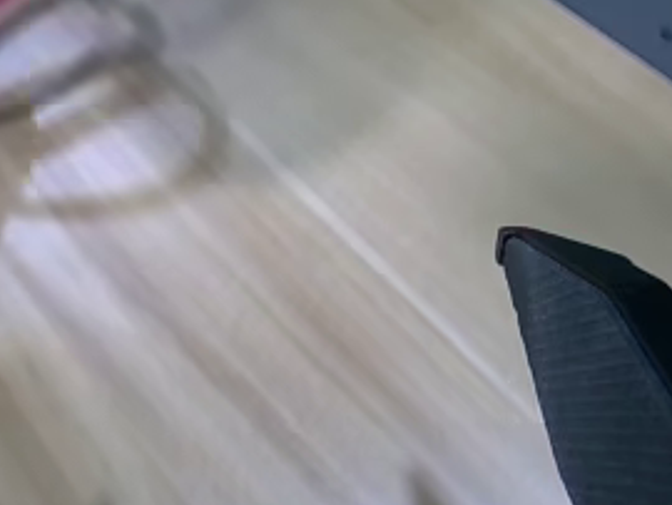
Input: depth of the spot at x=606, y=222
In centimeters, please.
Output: Around 26.4 centimeters
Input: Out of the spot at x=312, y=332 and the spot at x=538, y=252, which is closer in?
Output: The spot at x=538, y=252
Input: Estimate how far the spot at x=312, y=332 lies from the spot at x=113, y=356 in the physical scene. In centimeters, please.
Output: Around 5.2 centimeters
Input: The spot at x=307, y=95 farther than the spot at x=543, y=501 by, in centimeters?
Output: Around 4.5 centimeters
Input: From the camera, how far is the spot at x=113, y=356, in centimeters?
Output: Around 25.2 centimeters
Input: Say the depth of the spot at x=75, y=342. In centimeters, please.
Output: Around 25.4 centimeters
